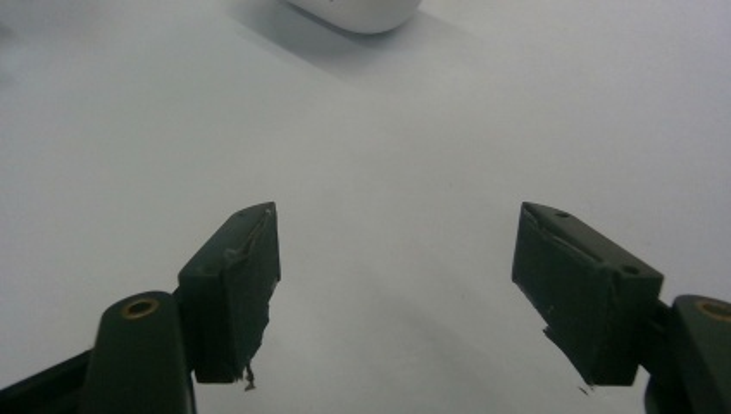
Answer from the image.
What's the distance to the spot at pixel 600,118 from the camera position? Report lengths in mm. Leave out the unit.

211

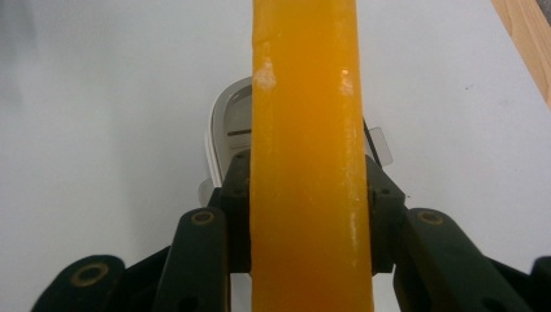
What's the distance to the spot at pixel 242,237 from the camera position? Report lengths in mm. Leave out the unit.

79

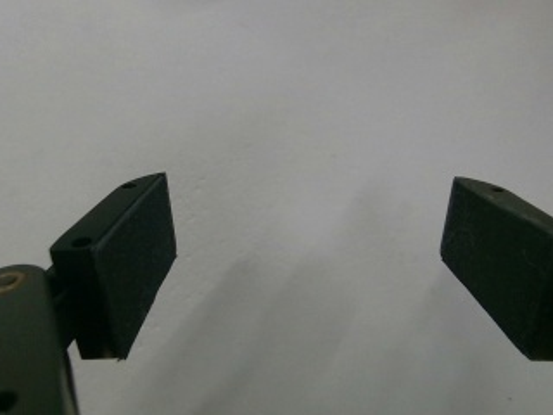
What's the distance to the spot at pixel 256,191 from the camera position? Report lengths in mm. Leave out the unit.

151

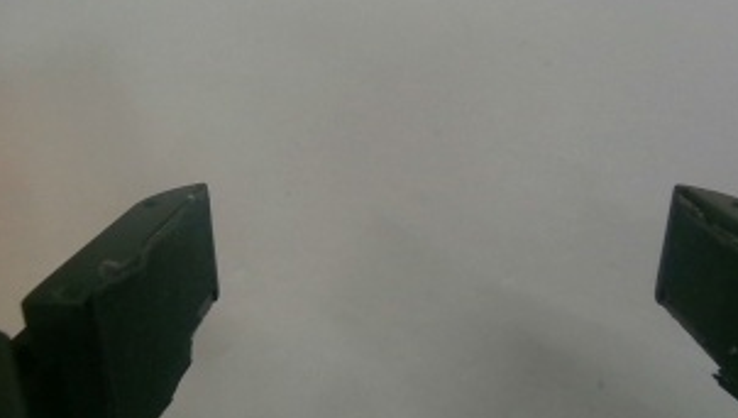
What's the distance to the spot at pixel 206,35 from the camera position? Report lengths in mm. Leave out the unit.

174

